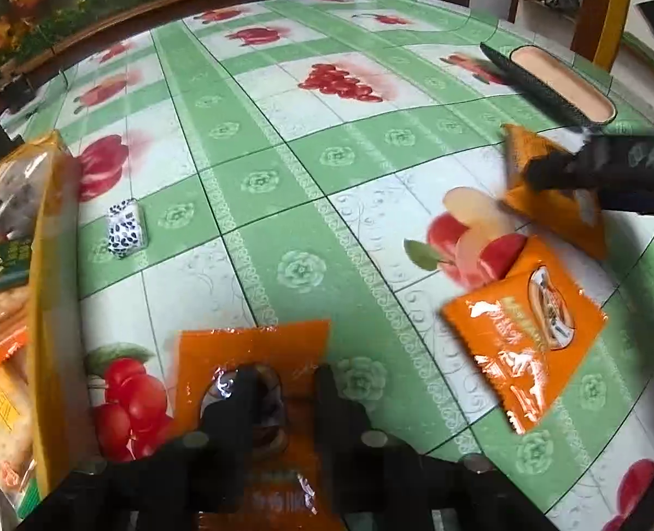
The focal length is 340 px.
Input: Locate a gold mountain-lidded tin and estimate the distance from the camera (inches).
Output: I can't find the gold mountain-lidded tin in this picture.
Input: Give the pixel coordinates of a green fruit-print tablecloth.
Output: (287, 192)
Input: Point to an orange snack sachet.
Output: (254, 357)
